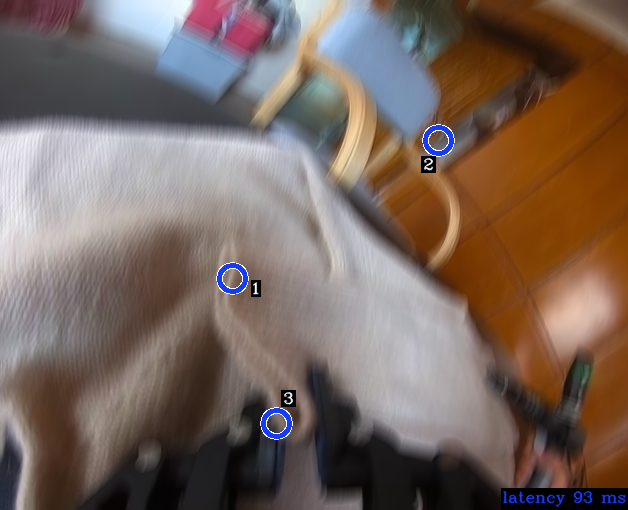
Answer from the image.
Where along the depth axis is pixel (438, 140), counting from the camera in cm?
196.7 cm
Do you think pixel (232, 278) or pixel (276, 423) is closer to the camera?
pixel (276, 423)
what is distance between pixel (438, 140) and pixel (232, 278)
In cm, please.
227.7 cm
